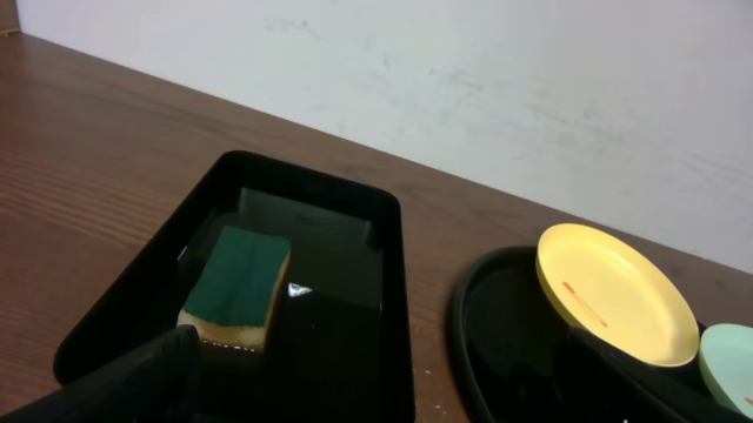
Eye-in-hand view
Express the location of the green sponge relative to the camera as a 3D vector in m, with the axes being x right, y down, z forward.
-0.100, 0.063, 0.253

